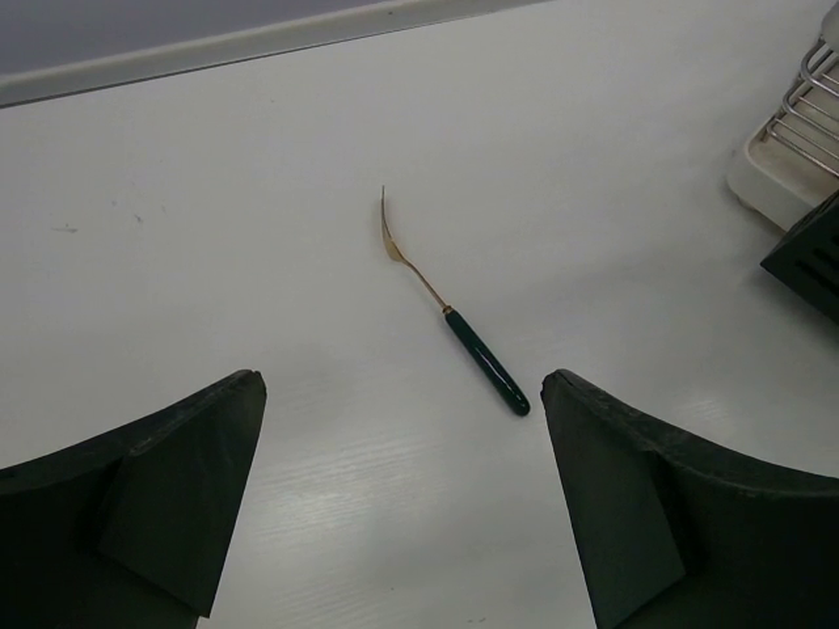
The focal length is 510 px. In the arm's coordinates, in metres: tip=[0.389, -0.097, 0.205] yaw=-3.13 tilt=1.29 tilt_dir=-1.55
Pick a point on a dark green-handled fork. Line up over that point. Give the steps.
Dark green-handled fork: at (493, 370)
Where the gripper would land: (423, 464)
Offset right in the image ≈ 0.047 m
Offset up in the image ≈ 0.057 m
Image right, in the arm's axes = (cos(yaw), sin(yaw)) = (cos(-3.13), sin(-3.13)) = (-1.000, -0.012)
Image up, in the arm's axes = (-sin(yaw), cos(yaw)) = (0.012, -1.000)
Move = offset right × image right + offset up × image up = 0.047 × (-1.000, -0.012) + 0.057 × (0.012, -1.000) = (-0.046, -0.058) m
Target = tip + move = (0.389, -0.097) + (-0.046, -0.058) = (0.343, -0.155) m
Length of the move = √((-0.046)² + (-0.058)²) = 0.074 m
Lined up before moving (within 0.02 m)? 0.074 ≥ 0.02, so no
